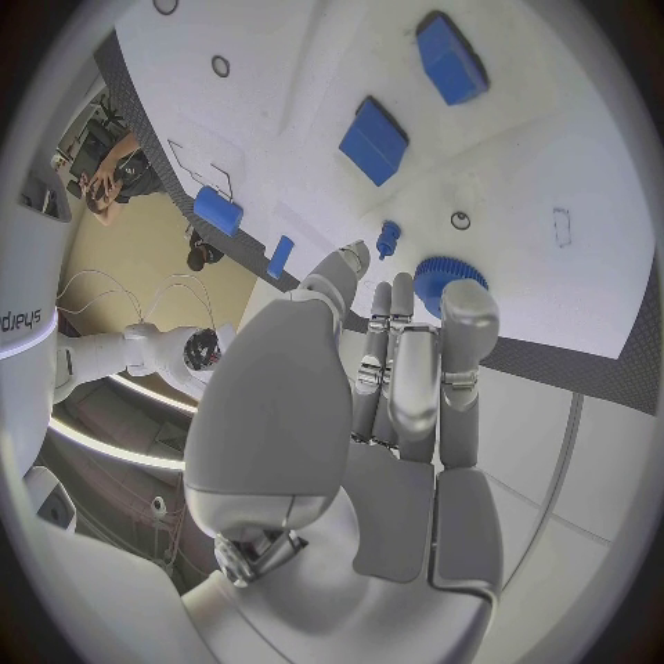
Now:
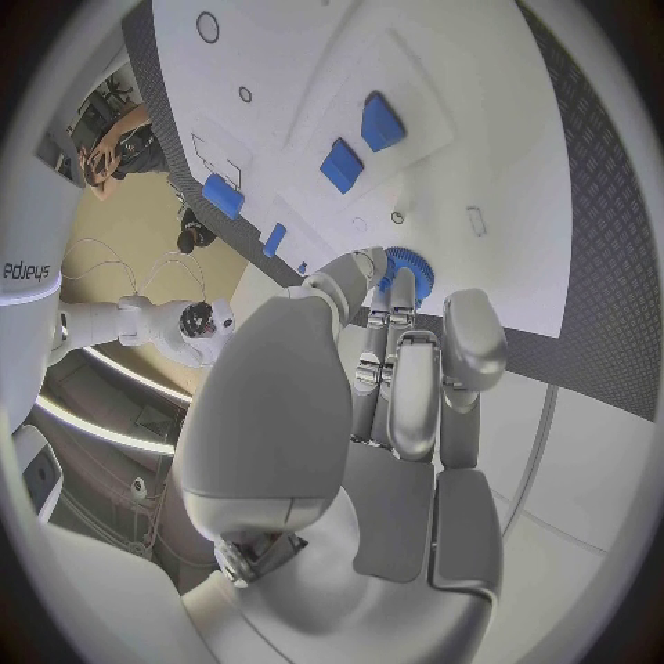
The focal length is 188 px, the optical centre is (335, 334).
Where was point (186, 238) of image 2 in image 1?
[195, 256]
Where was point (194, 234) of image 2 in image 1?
[203, 251]
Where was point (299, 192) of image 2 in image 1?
[307, 194]
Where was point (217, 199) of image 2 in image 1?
[211, 215]
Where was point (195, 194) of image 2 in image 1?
[193, 212]
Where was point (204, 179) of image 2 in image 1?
[194, 193]
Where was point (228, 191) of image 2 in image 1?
[223, 204]
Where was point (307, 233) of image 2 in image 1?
[320, 244]
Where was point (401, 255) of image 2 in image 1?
[455, 270]
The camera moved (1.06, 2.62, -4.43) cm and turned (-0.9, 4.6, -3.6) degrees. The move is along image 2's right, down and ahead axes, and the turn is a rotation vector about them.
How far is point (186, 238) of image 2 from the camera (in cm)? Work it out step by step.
Match in image 1: (195, 256)
Lens distortion: too large to triangulate
Estimated depth ≈ 140.9 cm
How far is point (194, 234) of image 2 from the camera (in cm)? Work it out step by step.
Match in image 1: (203, 251)
Lens distortion: too large to triangulate
Estimated depth ≈ 144.9 cm
